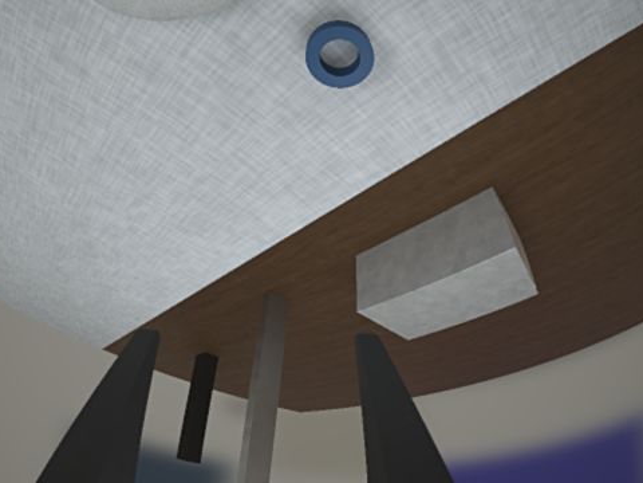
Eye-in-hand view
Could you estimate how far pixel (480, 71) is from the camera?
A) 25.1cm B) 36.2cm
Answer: A) 25.1cm
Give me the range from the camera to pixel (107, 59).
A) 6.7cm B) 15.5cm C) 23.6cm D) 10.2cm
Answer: C) 23.6cm
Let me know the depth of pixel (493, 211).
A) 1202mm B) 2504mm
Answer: A) 1202mm
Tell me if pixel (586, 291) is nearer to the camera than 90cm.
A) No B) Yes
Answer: A) No
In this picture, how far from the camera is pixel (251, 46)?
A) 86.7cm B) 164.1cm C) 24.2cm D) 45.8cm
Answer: C) 24.2cm
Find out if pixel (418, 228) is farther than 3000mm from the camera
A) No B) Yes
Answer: A) No
